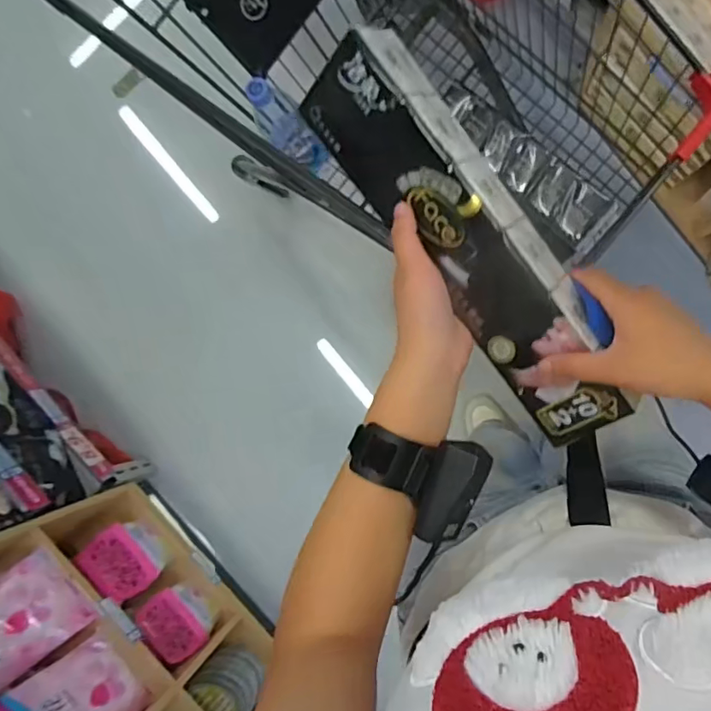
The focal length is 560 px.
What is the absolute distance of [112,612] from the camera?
1117mm

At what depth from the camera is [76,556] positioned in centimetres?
127.2

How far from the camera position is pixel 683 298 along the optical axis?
1.30 metres

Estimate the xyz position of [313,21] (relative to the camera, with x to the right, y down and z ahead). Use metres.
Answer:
(-0.047, -0.476, 0.866)

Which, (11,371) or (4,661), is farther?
(11,371)

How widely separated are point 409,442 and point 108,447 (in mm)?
1345

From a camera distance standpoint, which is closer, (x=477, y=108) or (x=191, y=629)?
(x=477, y=108)

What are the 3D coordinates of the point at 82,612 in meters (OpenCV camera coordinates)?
(-0.488, 0.481, 1.086)

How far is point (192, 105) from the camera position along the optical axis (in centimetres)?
83.7

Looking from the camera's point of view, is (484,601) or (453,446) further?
(453,446)

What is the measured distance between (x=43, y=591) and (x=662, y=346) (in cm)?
112.9

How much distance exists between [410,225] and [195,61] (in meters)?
0.56

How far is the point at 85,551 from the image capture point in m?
1.29

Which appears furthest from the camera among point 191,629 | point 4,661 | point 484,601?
point 191,629

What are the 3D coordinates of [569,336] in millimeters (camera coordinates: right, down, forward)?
(153, -12, 373)

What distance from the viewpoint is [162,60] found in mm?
785

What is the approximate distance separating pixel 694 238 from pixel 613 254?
0.648 ft

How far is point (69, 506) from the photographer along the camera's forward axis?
1.30 metres

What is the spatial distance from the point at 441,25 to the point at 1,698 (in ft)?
4.26

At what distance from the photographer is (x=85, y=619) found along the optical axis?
108.4cm

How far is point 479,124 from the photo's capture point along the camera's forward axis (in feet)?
2.74

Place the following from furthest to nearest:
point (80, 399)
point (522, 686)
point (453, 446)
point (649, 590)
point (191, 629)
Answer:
point (80, 399)
point (191, 629)
point (453, 446)
point (649, 590)
point (522, 686)

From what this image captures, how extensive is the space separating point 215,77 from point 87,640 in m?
0.98
